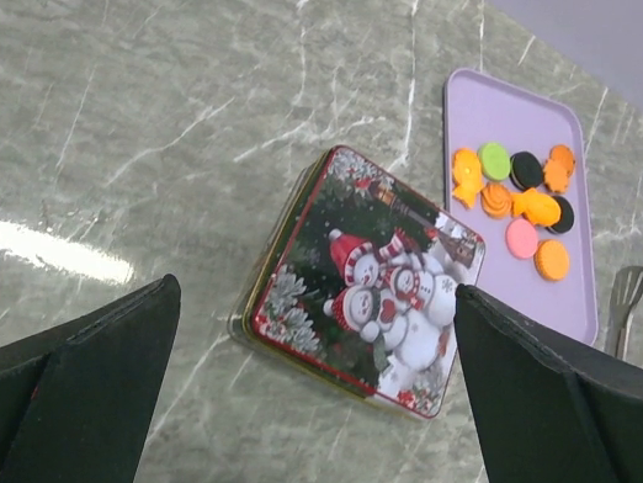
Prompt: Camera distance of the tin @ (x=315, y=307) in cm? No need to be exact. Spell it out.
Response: thirty-five centimetres

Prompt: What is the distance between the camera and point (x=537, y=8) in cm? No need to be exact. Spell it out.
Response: fifty-nine centimetres

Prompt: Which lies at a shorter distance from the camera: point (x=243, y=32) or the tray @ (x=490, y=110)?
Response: point (x=243, y=32)

